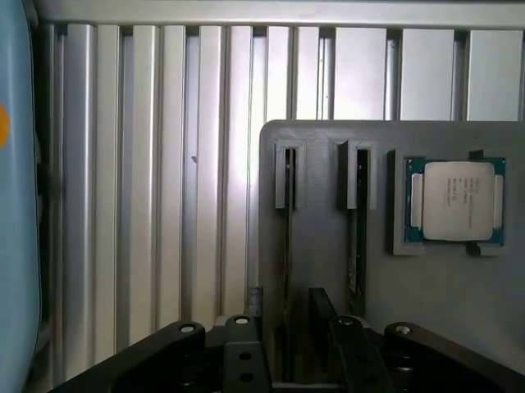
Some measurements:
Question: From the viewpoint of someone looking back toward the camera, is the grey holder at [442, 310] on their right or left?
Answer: left

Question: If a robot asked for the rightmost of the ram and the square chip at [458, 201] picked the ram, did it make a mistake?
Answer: yes

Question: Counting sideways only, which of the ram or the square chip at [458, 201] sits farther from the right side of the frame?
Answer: the ram

